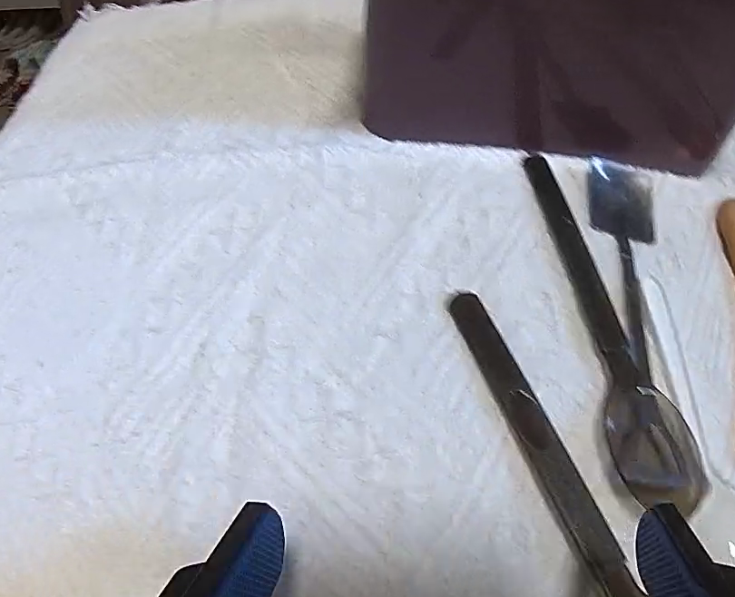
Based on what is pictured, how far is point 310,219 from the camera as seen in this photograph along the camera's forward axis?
215 mm

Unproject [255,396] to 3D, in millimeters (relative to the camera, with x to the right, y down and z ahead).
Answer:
(-36, 30, 172)

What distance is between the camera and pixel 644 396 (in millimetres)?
167

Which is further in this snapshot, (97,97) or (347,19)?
(347,19)

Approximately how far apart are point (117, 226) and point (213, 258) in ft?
0.162

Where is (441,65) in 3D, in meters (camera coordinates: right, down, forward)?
(0.027, -0.095, 0.212)

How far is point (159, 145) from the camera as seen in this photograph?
24.2 cm

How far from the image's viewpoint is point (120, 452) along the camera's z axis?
159 millimetres

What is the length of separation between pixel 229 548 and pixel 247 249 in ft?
0.419

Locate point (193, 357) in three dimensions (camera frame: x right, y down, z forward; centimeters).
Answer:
(-5.8, 1.8, 17.9)

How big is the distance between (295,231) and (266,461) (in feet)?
0.295

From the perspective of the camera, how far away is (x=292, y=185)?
22.6 centimetres

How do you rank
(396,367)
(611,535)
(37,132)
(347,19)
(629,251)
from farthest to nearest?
(347,19), (37,132), (629,251), (396,367), (611,535)

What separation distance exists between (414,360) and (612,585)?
95 mm

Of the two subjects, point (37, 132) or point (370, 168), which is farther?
point (37, 132)

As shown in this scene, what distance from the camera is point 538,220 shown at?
0.725ft

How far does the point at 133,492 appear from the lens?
0.499 ft

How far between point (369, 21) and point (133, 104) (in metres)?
0.135

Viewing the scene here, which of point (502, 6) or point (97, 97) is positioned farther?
point (97, 97)

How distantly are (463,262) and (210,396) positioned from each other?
0.102m

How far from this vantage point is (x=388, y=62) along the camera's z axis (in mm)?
214

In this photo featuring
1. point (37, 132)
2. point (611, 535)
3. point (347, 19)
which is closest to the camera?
point (611, 535)

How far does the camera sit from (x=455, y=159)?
24.0 centimetres
